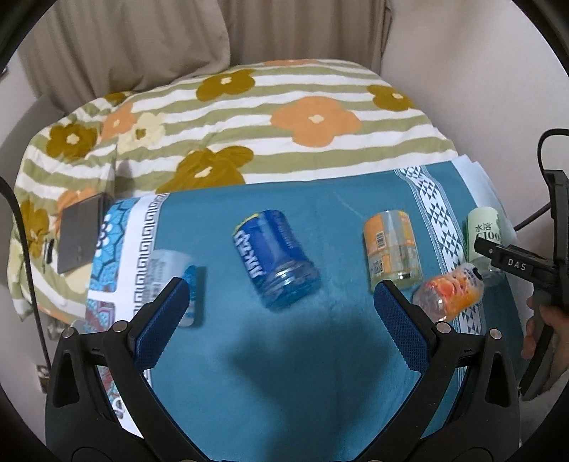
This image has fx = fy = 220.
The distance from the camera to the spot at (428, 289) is 7 in.
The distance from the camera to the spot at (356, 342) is 8 in.
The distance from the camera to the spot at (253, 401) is 7 in.
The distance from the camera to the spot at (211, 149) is 24 in.
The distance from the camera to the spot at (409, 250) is 8 in.
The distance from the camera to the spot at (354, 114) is 26 in.
